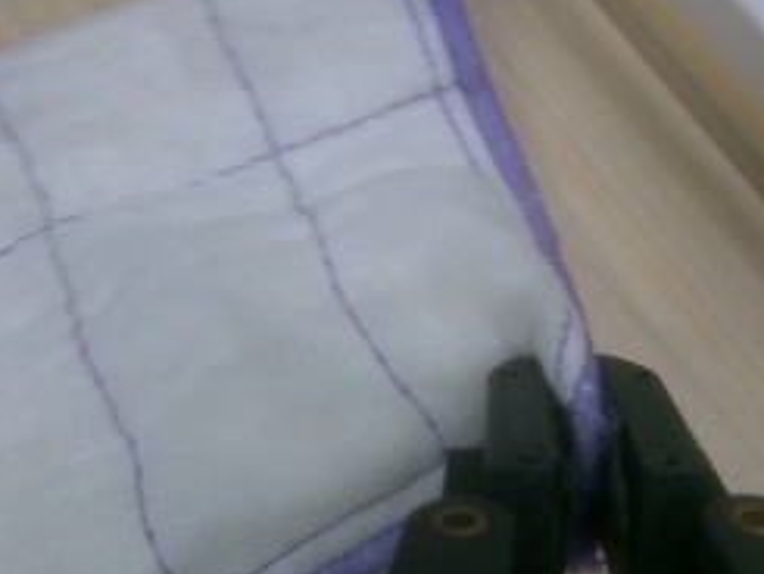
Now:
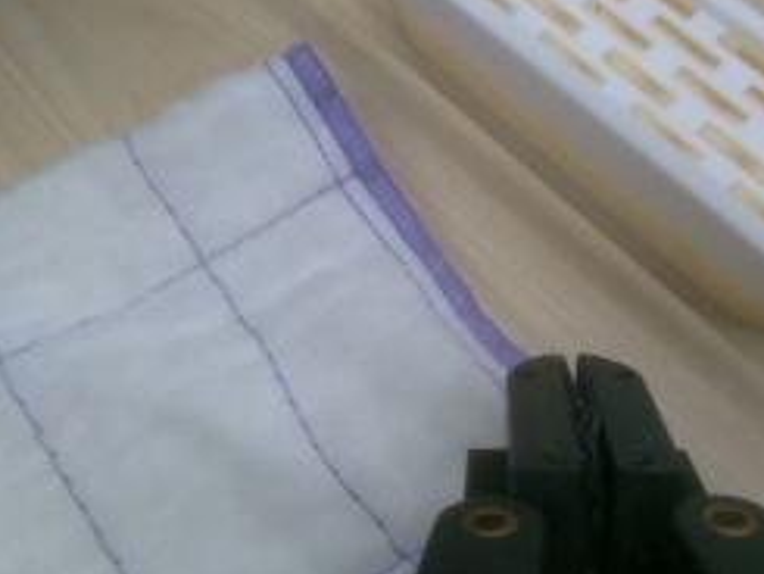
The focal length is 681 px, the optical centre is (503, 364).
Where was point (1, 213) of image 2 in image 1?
[63, 47]
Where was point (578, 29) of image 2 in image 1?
out of view
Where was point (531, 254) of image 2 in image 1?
[641, 168]
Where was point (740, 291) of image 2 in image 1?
out of view
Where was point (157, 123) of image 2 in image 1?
out of view
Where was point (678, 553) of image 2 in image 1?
on the gripper
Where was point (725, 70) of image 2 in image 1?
out of view
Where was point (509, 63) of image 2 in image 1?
out of view
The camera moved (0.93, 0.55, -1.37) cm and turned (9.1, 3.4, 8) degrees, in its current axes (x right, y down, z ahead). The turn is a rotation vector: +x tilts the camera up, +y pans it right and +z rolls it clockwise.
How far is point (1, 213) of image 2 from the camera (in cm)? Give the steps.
Match in image 1: (63, 47)
Lens distortion: small
With the camera's turn undone = (63, 47) rotated by (-9.1, -3.4, -8) degrees = (-4, 225)
Shift in y = 225 - 213 = 12 px
Pixels from centre = 225 - 364 = -139 px
Depth = (focal length * move down - pixels from centre * move ahead) / shift = (681 * 0.55 - (-139) * (-1.37)) / 12 = (374.55 - 190.43) / 12 = 184.12 / 12 = 15.3 cm
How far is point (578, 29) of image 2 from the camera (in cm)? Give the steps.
Match in image 1: out of view, so can't triangulate
Depth by eye ≈ 17.6 cm
